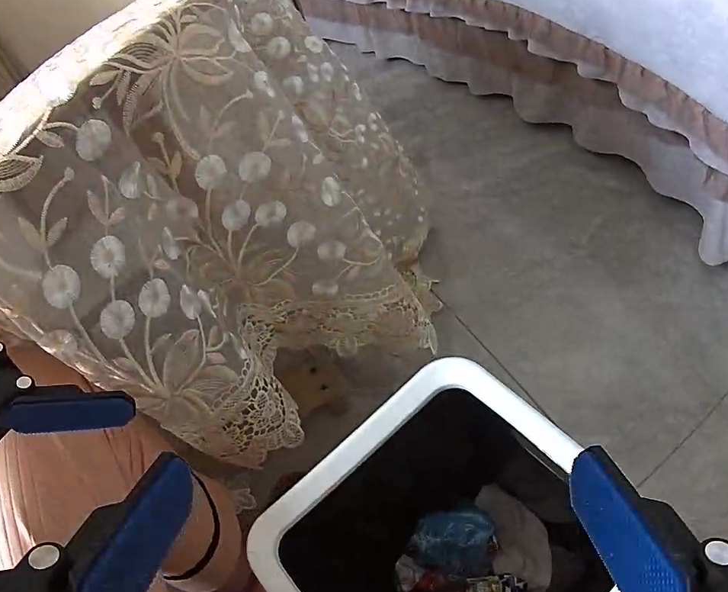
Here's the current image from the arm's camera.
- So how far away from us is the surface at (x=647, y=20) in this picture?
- 44.8 cm
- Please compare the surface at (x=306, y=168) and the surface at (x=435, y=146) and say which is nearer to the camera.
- The surface at (x=306, y=168)
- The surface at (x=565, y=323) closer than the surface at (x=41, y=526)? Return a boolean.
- False
